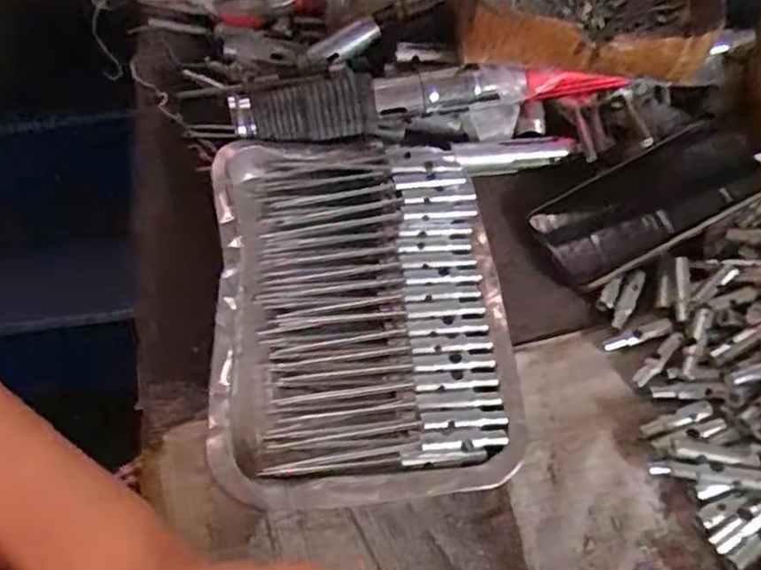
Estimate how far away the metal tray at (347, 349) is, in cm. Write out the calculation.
Endpoints: (371, 141), (371, 504)
Real size ≈ 23.4 cm
Size in pixels = 504 - 141 = 363 px
Focal length ≈ 680 px
Distance = focal length * real size / size in pixels = 680 * 23.4 / 363 = 43.8 cm
